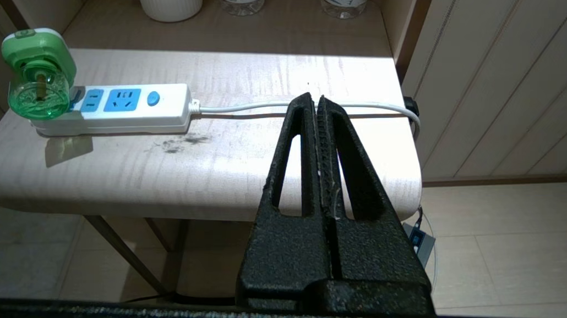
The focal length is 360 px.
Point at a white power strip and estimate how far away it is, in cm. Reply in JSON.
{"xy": [130, 108], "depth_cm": 35.8}
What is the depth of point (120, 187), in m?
0.329
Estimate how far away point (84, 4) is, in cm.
54.4
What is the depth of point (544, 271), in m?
1.012
